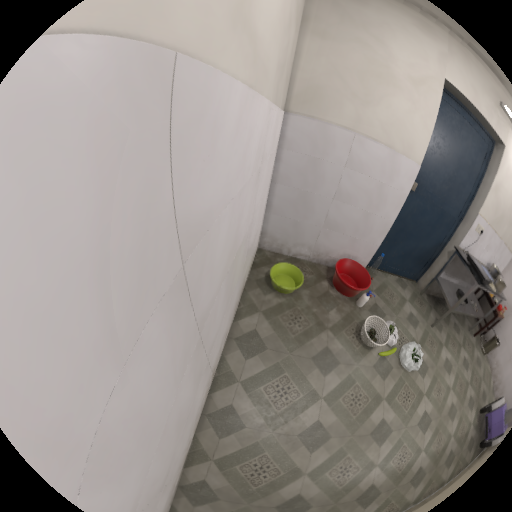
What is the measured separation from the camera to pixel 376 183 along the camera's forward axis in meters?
1.11

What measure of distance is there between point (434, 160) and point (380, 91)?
80.1 cm

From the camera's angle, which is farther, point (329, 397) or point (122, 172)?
point (329, 397)

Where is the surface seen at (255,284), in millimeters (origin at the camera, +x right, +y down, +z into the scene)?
(-4, 225, 1453)

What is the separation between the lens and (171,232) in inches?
8.18

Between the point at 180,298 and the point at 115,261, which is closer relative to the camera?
the point at 115,261

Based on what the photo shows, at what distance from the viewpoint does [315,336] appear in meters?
1.18

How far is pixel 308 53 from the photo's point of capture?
636mm

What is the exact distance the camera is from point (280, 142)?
43.92 inches

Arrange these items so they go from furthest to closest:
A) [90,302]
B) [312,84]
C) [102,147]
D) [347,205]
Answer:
[347,205], [312,84], [90,302], [102,147]

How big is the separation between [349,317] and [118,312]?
1546 mm

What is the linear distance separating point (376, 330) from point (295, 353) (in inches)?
29.26

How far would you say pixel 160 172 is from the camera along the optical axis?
0.15 m

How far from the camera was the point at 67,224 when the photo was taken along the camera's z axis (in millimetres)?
70

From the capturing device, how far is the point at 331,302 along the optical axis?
141.5 centimetres

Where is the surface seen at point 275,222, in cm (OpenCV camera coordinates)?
(16.6, -28.5, 155.7)

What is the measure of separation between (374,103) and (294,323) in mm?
1646

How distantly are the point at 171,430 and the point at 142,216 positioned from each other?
1.745 feet

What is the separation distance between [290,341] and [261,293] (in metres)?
0.43

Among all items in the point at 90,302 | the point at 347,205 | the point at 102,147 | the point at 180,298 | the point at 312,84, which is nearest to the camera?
the point at 102,147

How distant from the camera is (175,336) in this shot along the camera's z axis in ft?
0.93

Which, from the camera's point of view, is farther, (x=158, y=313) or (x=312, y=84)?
(x=312, y=84)

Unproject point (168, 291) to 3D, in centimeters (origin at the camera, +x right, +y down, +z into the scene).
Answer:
(-12.0, 4.9, 23.4)
